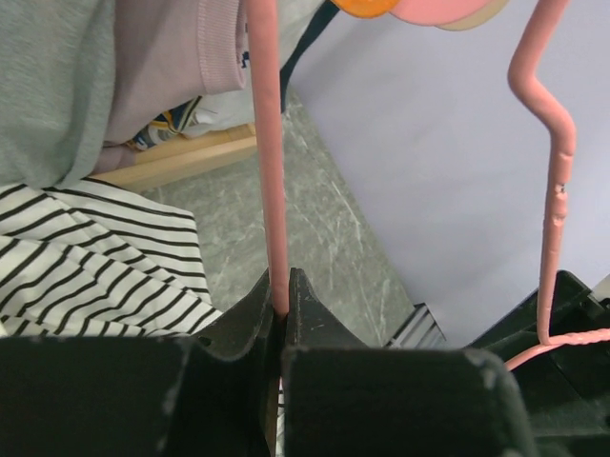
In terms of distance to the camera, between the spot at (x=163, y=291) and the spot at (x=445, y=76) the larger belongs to the spot at (x=445, y=76).
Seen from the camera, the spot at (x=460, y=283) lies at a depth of 723 mm.
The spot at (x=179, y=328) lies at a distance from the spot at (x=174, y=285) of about 49 mm.
